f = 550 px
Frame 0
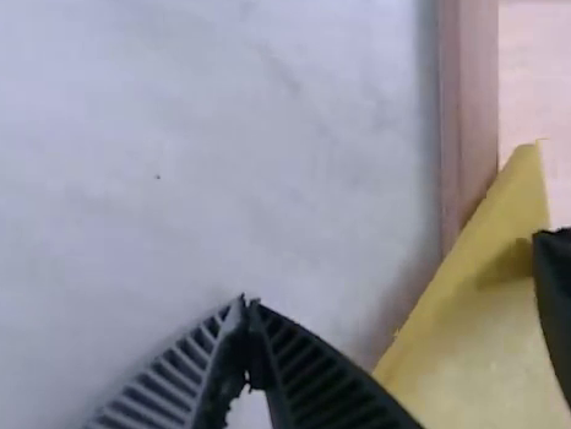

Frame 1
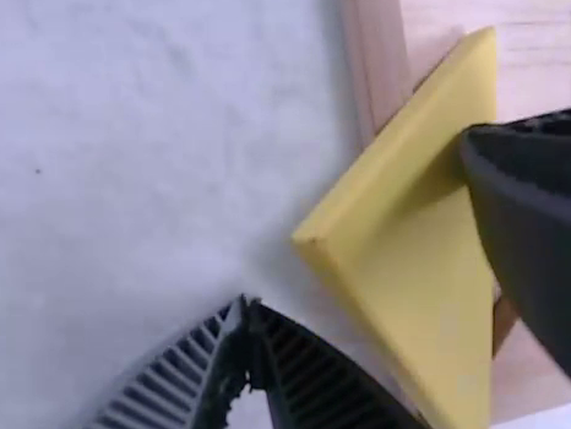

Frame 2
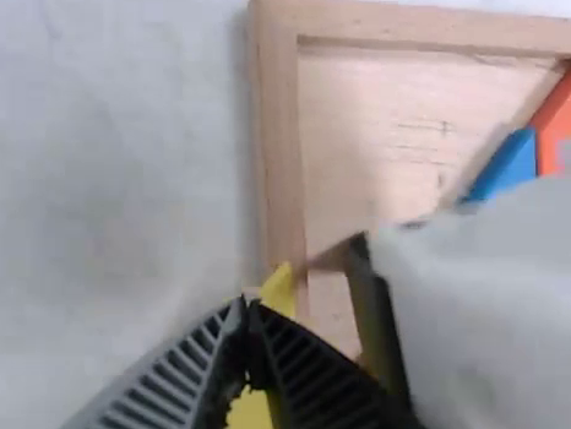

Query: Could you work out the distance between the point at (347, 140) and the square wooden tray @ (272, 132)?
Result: 2.4 cm
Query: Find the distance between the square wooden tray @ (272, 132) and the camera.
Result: 13.9 cm
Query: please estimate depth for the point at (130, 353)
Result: 13.3 cm
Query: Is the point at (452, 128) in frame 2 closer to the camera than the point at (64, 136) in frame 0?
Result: nope
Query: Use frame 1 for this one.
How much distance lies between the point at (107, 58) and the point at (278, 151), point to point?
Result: 3.9 cm
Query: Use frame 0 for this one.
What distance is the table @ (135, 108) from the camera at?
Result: 11.5 cm
